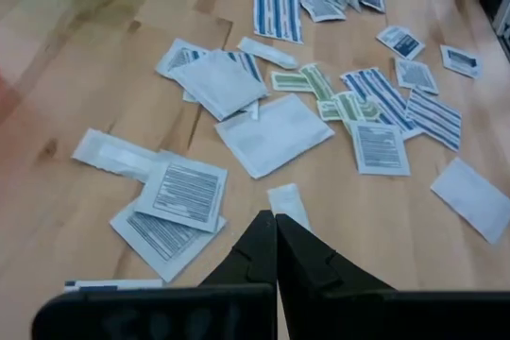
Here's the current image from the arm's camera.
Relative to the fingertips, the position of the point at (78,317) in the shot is lower.
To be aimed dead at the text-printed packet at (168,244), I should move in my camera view down.
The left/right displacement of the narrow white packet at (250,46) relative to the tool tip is 0.010 m to the left.
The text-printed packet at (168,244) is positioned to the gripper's left.
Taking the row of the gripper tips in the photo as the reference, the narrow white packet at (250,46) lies above it.
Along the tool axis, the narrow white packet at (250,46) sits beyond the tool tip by 0.223 m.
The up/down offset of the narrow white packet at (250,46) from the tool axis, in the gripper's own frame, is 0.069 m up.
